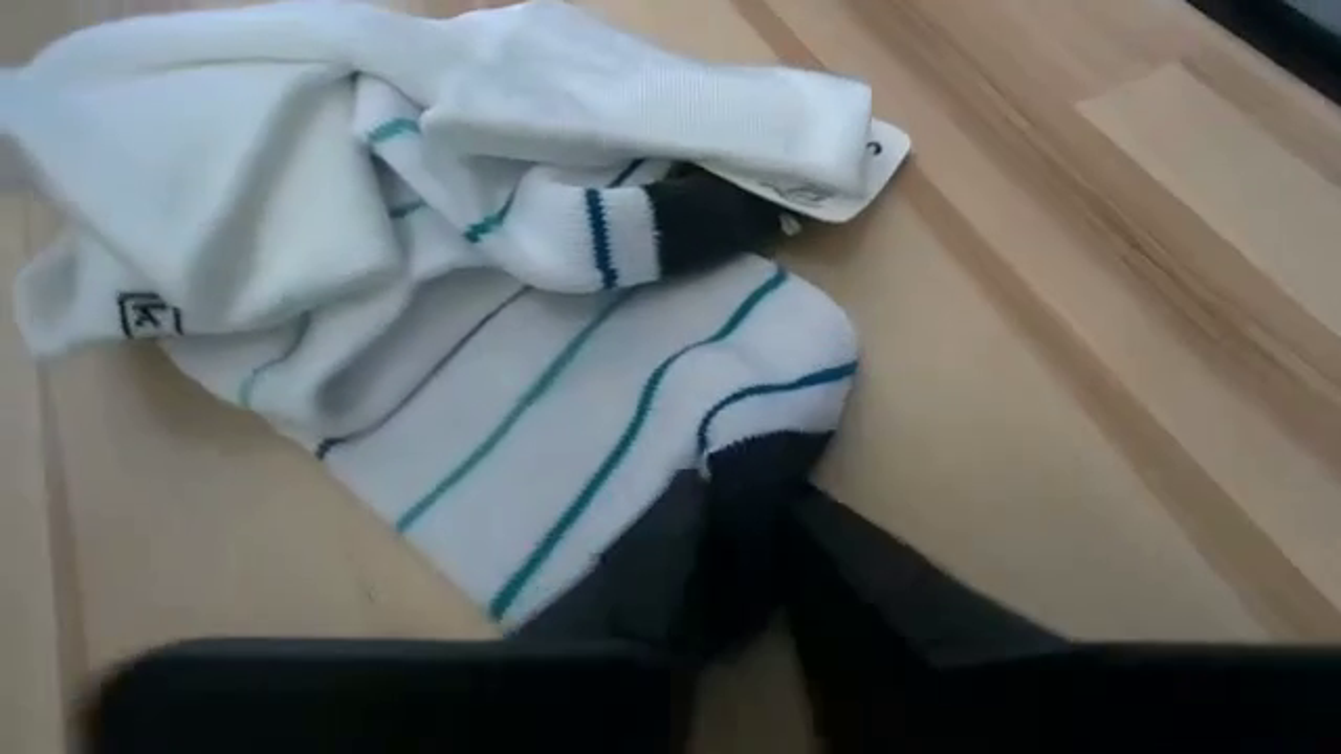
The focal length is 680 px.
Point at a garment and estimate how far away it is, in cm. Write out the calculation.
Pixel: (350, 179)
Opposite edges: (17, 316), (836, 309)
Span in pixels = √((836 - 17)² + (316 - 309)²) = 819 px
Physical span ≈ 13.2 cm
Depth = focal length × physical span / span in pixels = 680 × 13.2 / 819 = 11.0 cm
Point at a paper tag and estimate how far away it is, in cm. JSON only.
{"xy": [811, 200], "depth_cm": 11.4}
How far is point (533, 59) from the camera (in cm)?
11.8
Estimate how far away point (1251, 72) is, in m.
0.139
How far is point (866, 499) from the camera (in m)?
0.100
